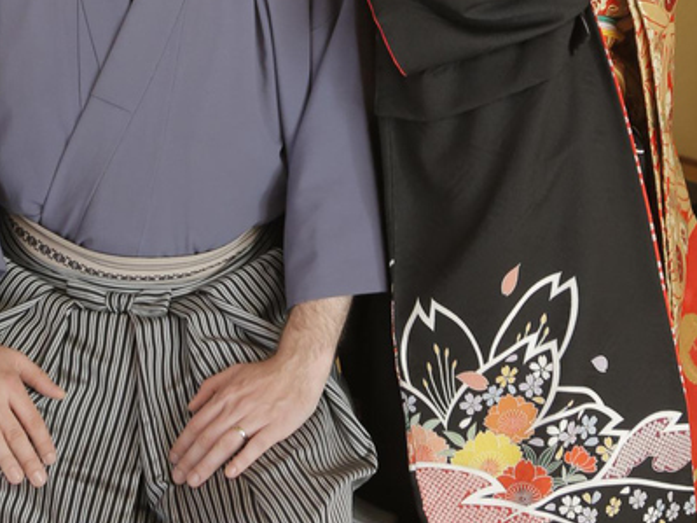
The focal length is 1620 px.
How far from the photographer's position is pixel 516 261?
2.20m

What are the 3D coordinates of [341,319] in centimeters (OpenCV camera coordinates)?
(-1, 8, 227)

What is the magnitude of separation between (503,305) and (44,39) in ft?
2.36

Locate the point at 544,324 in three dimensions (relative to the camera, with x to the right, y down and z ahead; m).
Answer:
(0.27, 0.09, 2.22)

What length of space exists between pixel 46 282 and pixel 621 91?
85cm

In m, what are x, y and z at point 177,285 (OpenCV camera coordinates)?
(-0.24, 0.03, 2.28)

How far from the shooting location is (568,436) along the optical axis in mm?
2250

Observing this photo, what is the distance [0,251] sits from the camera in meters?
2.24

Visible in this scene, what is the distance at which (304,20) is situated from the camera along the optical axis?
7.44 ft

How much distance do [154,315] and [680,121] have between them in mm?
2276

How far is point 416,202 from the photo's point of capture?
2.24 metres

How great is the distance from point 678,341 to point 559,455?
0.30 meters

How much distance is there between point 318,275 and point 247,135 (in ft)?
0.71

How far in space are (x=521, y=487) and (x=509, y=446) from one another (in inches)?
2.4

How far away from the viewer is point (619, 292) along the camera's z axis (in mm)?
2242

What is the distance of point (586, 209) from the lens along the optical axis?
7.26 feet

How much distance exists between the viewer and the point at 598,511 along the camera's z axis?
2281 mm

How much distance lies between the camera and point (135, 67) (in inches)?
84.9
